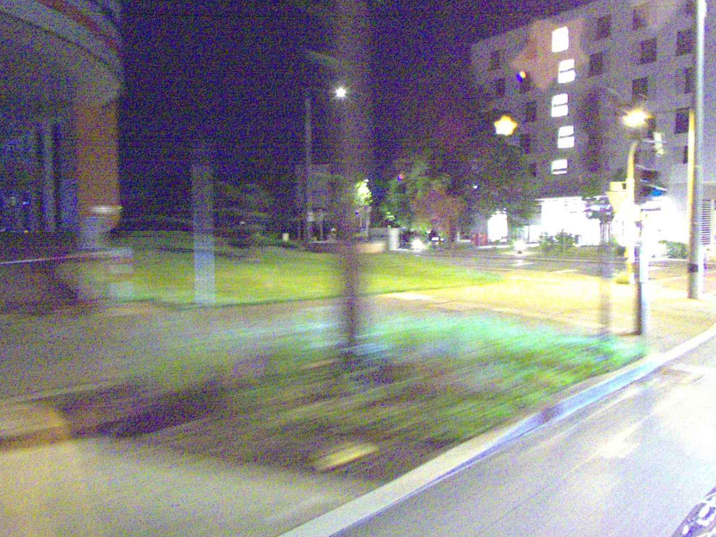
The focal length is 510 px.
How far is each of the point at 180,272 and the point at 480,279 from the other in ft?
30.3

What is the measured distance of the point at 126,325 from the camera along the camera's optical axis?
278 inches

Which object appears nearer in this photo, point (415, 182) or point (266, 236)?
point (266, 236)

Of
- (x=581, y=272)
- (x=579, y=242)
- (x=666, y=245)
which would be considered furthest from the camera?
(x=579, y=242)

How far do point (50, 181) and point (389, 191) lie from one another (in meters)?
31.2

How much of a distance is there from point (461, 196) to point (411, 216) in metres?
4.93

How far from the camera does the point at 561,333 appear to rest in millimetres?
7673

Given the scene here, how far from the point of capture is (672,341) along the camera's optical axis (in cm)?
855

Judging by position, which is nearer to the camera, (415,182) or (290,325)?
(290,325)

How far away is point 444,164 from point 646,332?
3437cm

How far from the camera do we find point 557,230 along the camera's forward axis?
4046 cm

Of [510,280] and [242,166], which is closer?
[510,280]

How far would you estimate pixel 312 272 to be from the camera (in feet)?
46.9

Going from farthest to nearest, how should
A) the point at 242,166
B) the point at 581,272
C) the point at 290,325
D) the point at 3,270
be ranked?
the point at 242,166 > the point at 581,272 > the point at 3,270 > the point at 290,325

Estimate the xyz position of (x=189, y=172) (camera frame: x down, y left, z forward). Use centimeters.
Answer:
(-1268, 2329, 6840)

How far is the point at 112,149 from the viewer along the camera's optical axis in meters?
39.5

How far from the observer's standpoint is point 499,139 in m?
39.7

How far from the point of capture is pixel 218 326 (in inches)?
289

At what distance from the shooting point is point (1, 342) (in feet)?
18.9

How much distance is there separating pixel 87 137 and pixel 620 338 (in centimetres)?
4064

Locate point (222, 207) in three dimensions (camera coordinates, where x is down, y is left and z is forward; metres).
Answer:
(-2.40, 5.54, 20.43)

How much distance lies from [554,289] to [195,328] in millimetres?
10684

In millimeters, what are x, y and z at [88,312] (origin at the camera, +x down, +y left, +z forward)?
(685, 4306, 7809)
